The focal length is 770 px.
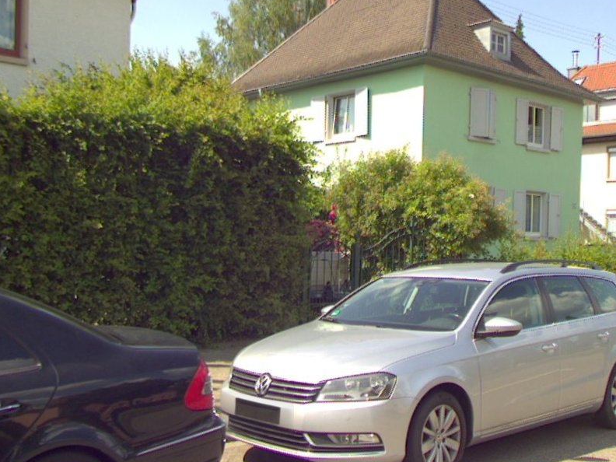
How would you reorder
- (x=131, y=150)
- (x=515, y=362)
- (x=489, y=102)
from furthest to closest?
(x=489, y=102), (x=131, y=150), (x=515, y=362)

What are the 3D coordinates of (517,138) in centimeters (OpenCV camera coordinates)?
(691, -293, 2599)

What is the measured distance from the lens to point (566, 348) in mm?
6348

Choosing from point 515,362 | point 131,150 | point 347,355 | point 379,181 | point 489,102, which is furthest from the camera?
point 489,102

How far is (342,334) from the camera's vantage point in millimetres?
5684

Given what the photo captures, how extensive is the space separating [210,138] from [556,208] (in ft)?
64.4

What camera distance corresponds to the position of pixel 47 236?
29.7 ft

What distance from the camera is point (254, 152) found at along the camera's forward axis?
1151 centimetres

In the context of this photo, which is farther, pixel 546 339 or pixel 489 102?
pixel 489 102

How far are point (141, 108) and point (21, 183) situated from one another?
2.13m

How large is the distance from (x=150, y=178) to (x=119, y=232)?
0.85 meters

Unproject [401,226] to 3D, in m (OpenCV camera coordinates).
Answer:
(1.88, -0.07, 15.74)

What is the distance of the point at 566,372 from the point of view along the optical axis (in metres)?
6.33

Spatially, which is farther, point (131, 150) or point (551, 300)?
point (131, 150)

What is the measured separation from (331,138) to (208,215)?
15.3 meters

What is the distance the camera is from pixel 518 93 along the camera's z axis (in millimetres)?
25983

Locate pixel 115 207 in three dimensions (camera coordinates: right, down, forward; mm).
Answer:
(-2495, -290, 9884)

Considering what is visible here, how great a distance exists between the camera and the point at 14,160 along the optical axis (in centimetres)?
928

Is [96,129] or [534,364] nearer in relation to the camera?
[534,364]

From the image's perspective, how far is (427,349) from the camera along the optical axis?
17.5 ft

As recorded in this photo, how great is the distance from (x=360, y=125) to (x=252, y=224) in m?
14.2

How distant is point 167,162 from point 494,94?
16.4 meters

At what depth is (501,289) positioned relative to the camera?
594 centimetres
